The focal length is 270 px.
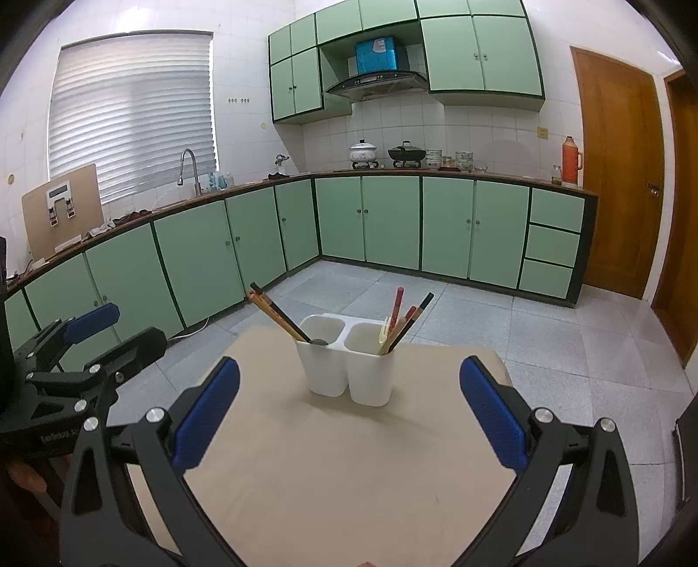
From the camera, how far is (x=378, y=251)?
207.1 centimetres

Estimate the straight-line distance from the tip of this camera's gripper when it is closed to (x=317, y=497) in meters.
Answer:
0.27

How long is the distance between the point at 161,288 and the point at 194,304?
0.25 metres

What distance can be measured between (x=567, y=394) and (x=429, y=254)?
130.3 cm

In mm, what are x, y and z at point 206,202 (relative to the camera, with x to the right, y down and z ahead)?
(-851, -490, 1363)

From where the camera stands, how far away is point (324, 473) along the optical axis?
0.29 m

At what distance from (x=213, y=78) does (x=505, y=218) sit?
8.198 ft

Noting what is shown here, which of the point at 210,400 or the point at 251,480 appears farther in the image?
the point at 251,480

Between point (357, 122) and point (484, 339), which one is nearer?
point (484, 339)

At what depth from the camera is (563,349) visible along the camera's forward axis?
3.482 feet

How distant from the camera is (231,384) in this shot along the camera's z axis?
0.11 metres

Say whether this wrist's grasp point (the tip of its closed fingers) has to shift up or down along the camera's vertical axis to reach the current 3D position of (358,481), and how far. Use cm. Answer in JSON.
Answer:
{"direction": "down", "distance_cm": 22.0}

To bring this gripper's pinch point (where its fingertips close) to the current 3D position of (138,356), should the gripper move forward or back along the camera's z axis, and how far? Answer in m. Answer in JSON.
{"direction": "back", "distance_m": 0.030}

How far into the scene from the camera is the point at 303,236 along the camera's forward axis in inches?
85.14

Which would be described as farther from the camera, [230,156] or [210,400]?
[230,156]

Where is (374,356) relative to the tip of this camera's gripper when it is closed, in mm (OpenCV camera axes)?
(30, 57, 211)

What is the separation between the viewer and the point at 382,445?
33.2cm

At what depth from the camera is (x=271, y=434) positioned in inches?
13.96

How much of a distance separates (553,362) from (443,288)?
0.92m

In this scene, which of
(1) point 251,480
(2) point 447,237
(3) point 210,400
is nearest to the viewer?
(3) point 210,400

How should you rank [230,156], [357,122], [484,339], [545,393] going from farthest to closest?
[357,122], [230,156], [484,339], [545,393]

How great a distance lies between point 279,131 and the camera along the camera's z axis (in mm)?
2268

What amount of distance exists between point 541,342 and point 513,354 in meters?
0.23

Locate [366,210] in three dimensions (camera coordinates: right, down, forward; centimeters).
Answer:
(11.9, -56.9, 196.3)

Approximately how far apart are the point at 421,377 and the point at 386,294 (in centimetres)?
133.3

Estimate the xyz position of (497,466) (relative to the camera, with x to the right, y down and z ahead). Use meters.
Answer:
(0.203, 0.249, 0.264)

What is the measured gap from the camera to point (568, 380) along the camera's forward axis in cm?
88.0
